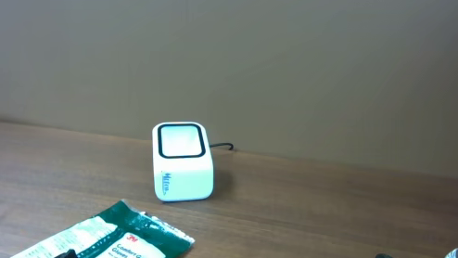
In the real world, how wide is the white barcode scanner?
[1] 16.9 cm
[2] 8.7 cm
[2] 8.7 cm
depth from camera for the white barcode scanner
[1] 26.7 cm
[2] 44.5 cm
[2] 44.5 cm
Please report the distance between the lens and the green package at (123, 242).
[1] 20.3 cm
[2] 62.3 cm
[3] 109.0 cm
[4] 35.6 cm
[4] 35.6 cm
